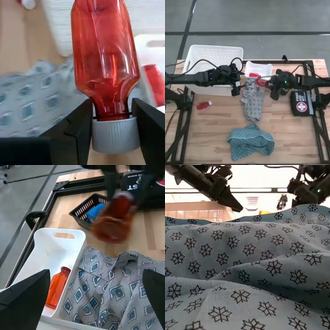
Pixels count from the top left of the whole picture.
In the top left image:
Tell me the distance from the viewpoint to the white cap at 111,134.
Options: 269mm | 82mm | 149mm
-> 82mm
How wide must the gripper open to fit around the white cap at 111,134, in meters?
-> 0.018m.
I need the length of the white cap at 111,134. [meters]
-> 0.027m.
